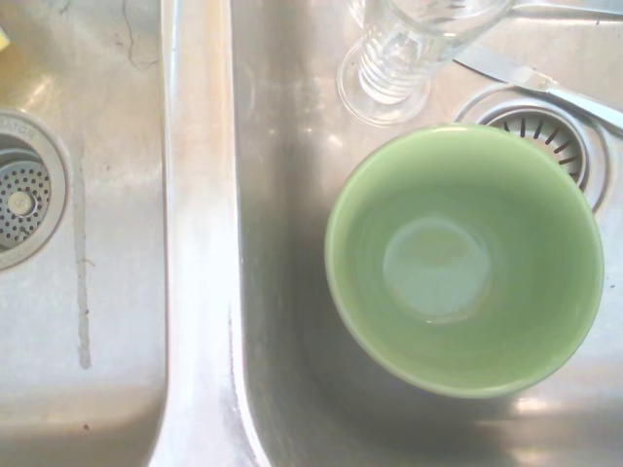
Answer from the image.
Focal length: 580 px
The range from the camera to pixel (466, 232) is 16.0in.
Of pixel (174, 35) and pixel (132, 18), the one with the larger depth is pixel (132, 18).
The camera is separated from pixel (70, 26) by 17.8in.
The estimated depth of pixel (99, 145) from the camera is 17.4in.
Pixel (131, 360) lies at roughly 16.8in from the camera.
